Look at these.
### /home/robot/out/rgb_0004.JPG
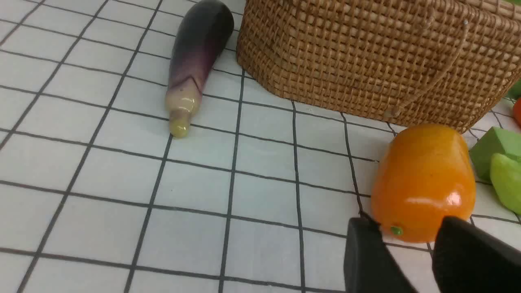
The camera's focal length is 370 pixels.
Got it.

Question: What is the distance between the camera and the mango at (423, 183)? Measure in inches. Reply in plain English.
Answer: The depth is 8.8 inches.

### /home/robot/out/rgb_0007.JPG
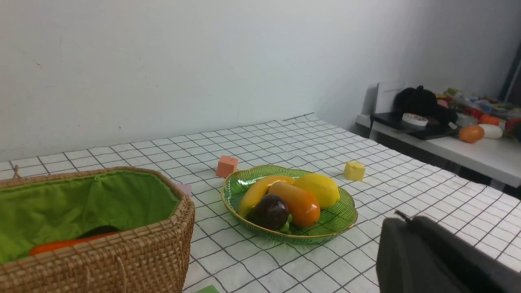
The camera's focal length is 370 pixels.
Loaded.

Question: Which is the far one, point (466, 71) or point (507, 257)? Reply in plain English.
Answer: Looks like point (466, 71).

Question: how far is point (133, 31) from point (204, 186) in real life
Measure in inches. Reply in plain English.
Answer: About 15.0 inches apart.

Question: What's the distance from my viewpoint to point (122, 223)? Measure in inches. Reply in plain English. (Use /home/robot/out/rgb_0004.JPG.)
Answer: The camera is 8.4 inches from point (122, 223).

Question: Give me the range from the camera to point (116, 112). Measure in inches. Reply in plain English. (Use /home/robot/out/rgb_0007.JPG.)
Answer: The depth is 33.9 inches.

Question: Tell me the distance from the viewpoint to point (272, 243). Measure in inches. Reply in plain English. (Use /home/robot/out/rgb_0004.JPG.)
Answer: It's 9.1 inches away.

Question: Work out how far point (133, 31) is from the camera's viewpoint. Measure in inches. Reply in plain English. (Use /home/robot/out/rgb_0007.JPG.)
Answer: About 32.2 inches from the camera.

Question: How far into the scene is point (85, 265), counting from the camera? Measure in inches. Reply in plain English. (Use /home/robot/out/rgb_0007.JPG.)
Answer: Around 13.4 inches.

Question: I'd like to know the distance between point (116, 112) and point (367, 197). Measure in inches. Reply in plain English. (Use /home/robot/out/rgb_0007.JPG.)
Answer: About 24.0 inches, straight-line.

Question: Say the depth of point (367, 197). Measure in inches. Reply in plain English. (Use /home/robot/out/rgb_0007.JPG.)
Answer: I'd say 32.7 inches.

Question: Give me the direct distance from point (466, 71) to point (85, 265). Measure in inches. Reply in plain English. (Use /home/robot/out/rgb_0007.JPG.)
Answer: The distance is about 101.0 inches.

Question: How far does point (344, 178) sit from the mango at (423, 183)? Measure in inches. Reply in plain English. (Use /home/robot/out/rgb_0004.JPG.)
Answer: Just about 2.9 inches.

